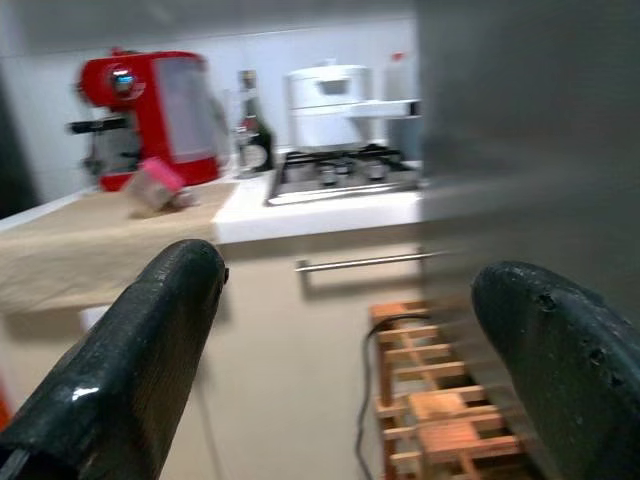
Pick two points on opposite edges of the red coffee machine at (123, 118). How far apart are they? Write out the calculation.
Physical span ≈ 31.9 cm
Edges: (72, 123), (211, 112)
Span in pixels = sqrt((211 - 72)^2 + (123 - 112)^2) = 139 px
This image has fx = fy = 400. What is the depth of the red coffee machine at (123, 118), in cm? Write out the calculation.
Distance from the camera = focal length * physical span / span in pixels = 400 * 31.9 / 139 = 91.8 cm
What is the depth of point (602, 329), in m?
0.07
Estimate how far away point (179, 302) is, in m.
0.07
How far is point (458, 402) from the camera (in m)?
0.41
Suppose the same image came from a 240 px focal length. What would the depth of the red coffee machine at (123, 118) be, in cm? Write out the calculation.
Distance from the camera = focal length * physical span / span in pixels = 240 * 31.9 / 139 = 55.1 cm
